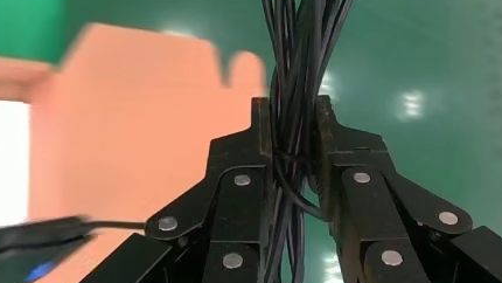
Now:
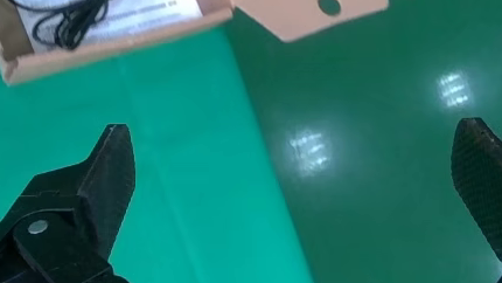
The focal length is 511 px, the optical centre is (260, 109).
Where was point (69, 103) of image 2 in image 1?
out of view
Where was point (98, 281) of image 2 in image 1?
on the gripper
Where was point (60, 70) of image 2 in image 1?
out of view
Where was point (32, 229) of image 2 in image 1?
on the gripper
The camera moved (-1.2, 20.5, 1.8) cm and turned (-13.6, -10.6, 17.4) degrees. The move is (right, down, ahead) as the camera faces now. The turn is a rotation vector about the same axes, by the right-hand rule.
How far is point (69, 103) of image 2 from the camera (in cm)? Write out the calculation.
In image 1: out of view, so can't triangulate
Depth by eye ≈ 39.3 cm
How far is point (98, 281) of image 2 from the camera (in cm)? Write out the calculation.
In image 1: it moves with the camera, so can't triangulate
Depth by eye ≈ 8.5 cm
